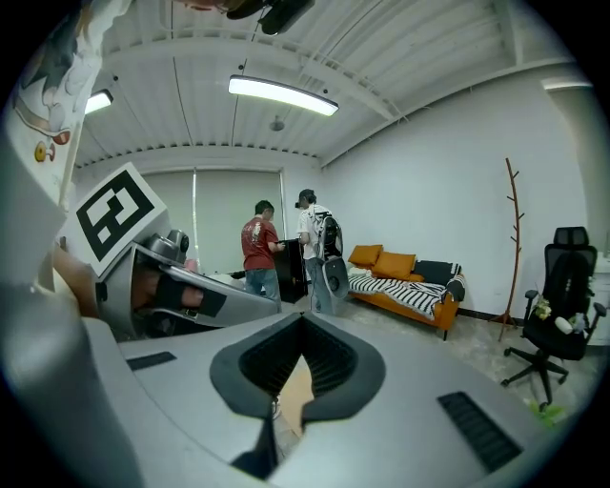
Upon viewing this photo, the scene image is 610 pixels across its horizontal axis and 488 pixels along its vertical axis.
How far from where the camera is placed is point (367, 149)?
2.178 meters

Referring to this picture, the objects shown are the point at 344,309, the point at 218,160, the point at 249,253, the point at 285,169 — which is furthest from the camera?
the point at 285,169

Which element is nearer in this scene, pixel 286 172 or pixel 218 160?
pixel 218 160

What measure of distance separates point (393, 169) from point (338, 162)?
1286 millimetres

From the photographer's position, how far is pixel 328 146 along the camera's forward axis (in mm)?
2694

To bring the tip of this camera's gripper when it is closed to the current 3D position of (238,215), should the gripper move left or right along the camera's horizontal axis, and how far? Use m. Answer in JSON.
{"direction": "left", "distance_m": 1.261}

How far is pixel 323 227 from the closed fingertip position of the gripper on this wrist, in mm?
1376

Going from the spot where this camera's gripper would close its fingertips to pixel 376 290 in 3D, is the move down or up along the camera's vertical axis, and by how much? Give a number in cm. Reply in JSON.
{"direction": "down", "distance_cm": 54.9}

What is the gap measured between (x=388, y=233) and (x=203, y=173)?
3.457 m

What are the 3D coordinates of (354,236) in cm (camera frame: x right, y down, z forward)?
(96.4, -9.0, 268.0)

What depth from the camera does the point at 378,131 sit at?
1912 millimetres

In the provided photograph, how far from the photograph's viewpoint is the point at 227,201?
2.549 m

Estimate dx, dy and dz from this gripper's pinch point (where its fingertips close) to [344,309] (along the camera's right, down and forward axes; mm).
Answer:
(597, 928, 1831)

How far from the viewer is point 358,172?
95.59 inches

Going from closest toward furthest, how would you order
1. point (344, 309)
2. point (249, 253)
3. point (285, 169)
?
1. point (249, 253)
2. point (344, 309)
3. point (285, 169)

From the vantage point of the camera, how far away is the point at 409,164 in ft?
5.317

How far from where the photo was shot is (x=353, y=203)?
2627mm

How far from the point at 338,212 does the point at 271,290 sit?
214.5cm

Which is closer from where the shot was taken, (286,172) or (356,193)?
(356,193)

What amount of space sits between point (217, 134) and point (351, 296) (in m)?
3.527

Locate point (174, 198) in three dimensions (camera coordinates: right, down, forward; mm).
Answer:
(-2388, -795, 2096)

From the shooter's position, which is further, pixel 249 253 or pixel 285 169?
pixel 285 169

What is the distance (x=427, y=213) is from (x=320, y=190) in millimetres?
2291

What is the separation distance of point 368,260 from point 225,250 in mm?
2536

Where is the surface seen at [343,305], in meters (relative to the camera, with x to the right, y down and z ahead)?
(0.607, 0.975, 2.054)

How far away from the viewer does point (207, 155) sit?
84.24 inches

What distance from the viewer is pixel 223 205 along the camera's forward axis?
8.258ft
